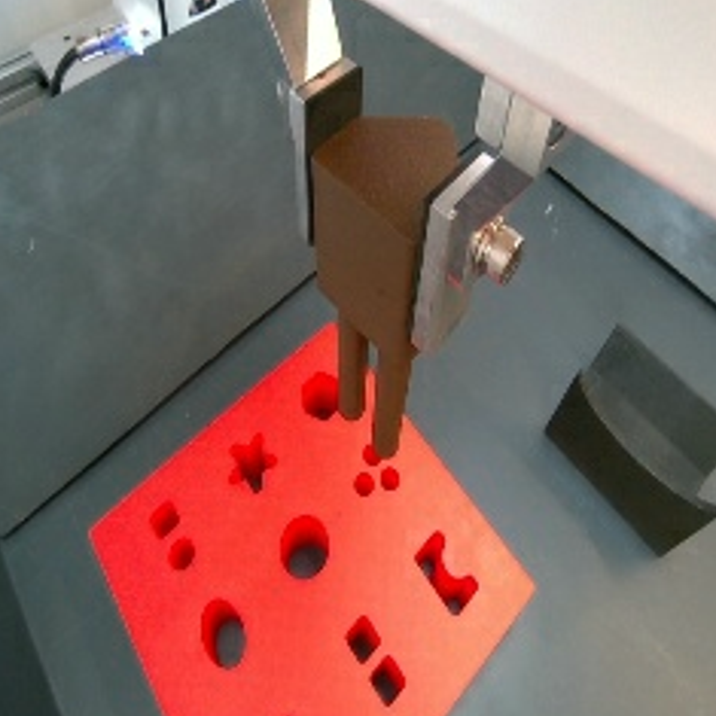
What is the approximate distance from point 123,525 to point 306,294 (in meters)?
0.24

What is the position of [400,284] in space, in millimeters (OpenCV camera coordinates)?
(11, -14, 124)

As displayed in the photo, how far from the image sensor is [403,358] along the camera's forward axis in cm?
14.5

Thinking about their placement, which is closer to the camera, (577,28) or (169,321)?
(577,28)

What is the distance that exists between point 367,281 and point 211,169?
35.8cm

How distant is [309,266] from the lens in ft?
1.67

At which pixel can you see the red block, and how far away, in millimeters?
(303,565), 379 millimeters

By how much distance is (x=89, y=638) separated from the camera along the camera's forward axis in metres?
0.36

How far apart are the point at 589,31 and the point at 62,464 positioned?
45.0cm

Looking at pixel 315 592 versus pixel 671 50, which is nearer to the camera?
pixel 671 50

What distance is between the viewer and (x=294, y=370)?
16.02 inches

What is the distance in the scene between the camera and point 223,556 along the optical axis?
339 mm

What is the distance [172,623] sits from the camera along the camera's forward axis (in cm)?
31.8

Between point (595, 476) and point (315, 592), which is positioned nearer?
point (315, 592)

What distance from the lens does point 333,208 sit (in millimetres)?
134

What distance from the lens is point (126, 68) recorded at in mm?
396

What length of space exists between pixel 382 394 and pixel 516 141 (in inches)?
3.39

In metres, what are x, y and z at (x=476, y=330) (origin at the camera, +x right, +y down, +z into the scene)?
(0.122, -0.021, 0.495)
